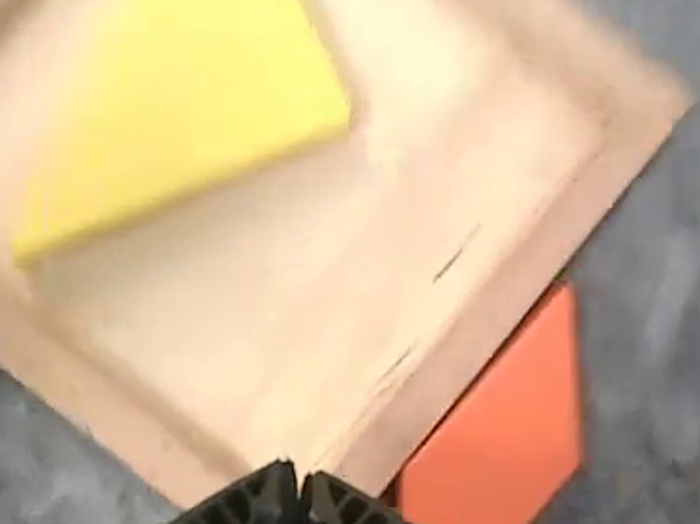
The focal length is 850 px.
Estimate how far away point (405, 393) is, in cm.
16.2
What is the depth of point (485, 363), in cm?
16.6
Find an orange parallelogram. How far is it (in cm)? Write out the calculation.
Pixel: (504, 440)
Endpoints: (471, 387), (573, 472)
Size in the image = sqrt((573 - 471)**2 + (472 - 387)**2) = 133 px
Actual size ~ 2.5 cm
Distance from the camera = focal length * actual size / size in the image = 850 * 2.5 / 133 = 16.0 cm
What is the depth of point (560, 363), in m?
0.161
